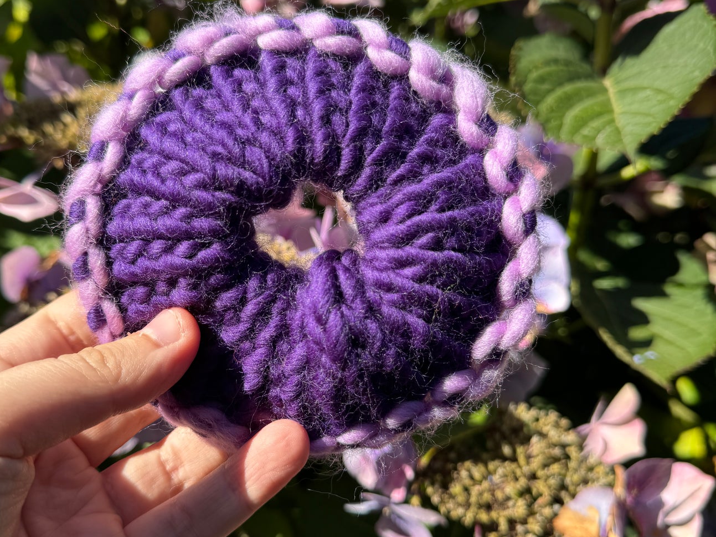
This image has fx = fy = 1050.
Width-wise, the purple knitted scrunchie comes in at 11.3 centimetres.
